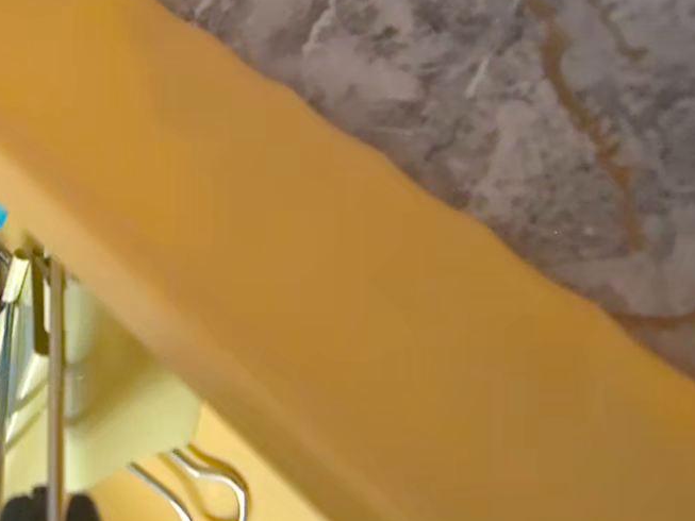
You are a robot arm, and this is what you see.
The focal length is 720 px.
depth check: the surface at 220,507 beyond the surface at 343,138? True or false? Answer: true
What is the true 3D distance from the surface at 422,202 to the surface at 343,138? Answer: 1.4 centimetres
Between the surface at 677,323 and the surface at 0,122, which is further from where the shot was taken? Answer: the surface at 677,323
Please tell me the depth of the surface at 498,133 as seen from the camera. Answer: 11.4 centimetres
distance from the surface at 0,122 to the surface at 597,104? Answer: 7.7 centimetres
What's the depth of the surface at 422,202 in this frame? Answer: 11.6 centimetres
Compute the depth of the surface at 597,104 in camera coordinates. Answer: 10.8 centimetres
So how far is the surface at 220,507 from the surface at 498,133? Answer: 10.2 centimetres
